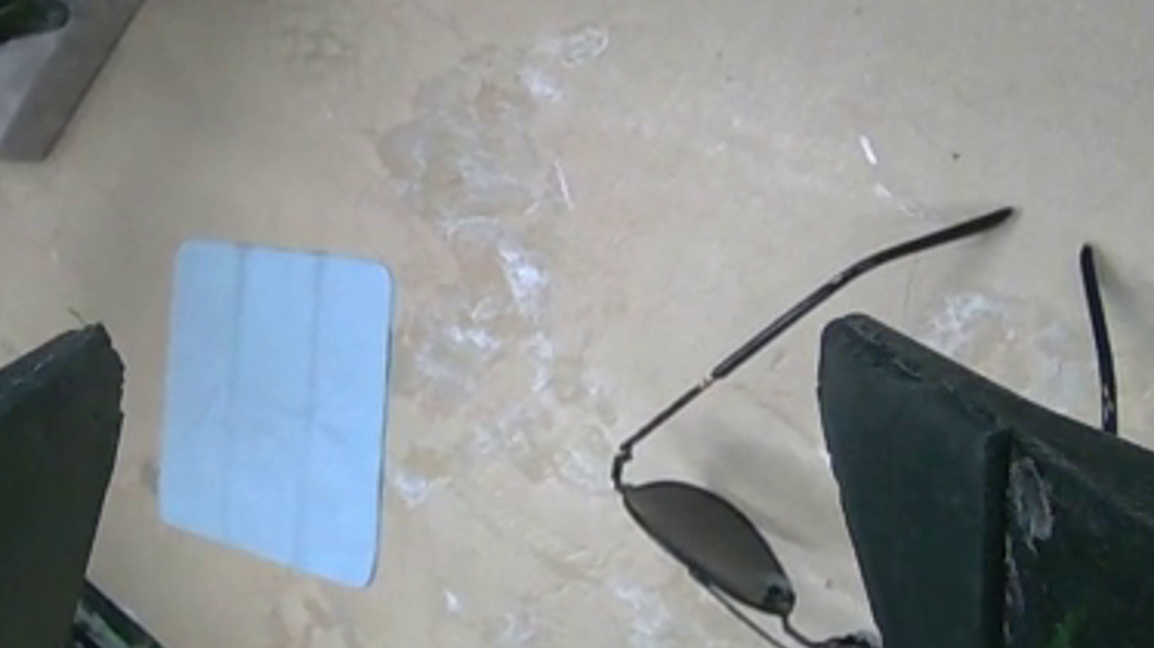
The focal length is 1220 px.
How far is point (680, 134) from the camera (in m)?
0.42
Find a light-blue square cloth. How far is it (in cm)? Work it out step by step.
Position in the image: (276, 411)
Edge pixels: (265, 557), (287, 255)
Span in pixels = sqrt((287 - 265)**2 + (557 - 255)**2) = 303 px
Actual span ~ 13.5 cm
Distance from the camera = focal length * actual span / span in pixels = 1220 * 13.5 / 303 = 54.4 cm
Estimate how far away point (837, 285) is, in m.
0.39
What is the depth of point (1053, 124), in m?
0.35
